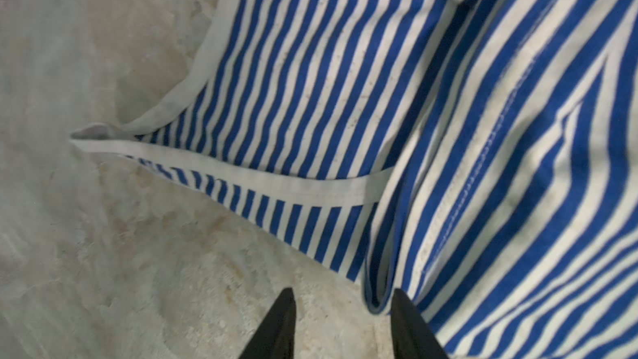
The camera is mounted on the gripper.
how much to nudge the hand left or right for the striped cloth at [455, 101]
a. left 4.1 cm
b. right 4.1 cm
b. right 4.1 cm
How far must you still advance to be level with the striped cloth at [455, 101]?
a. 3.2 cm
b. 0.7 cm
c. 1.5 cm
a. 3.2 cm
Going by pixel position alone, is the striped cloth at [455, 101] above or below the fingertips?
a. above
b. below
a. above
